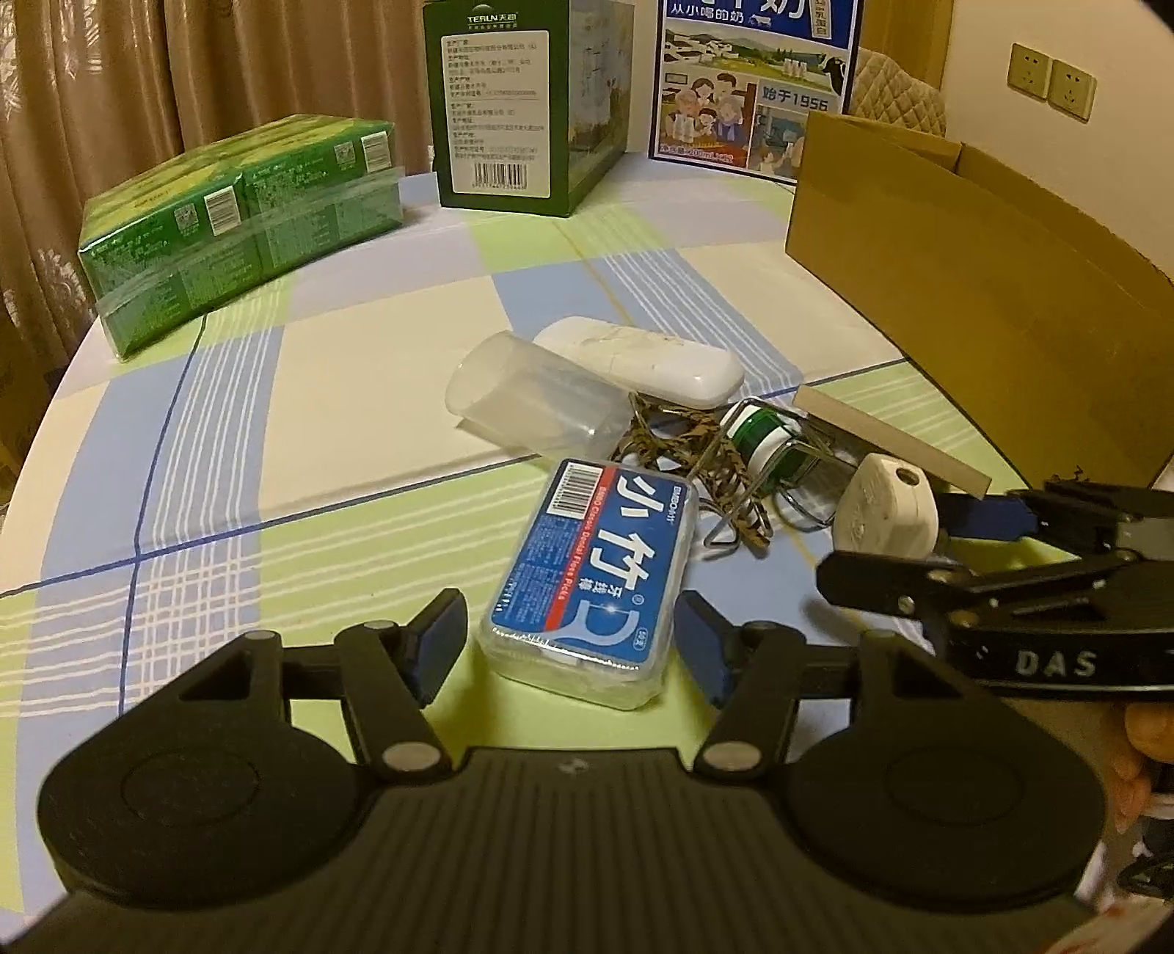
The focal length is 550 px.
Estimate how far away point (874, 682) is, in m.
0.07
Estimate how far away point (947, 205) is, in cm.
23.8
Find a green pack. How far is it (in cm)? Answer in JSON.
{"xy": [527, 81], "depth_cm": 35.4}
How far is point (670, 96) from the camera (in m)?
0.52
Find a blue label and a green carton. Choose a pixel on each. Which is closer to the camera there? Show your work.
Blue label: at (588, 574), depth ≈ 16.9 cm
Green carton: at (242, 210), depth ≈ 30.9 cm
Comparison: 16.9 < 30.9
Closer to the camera: blue label
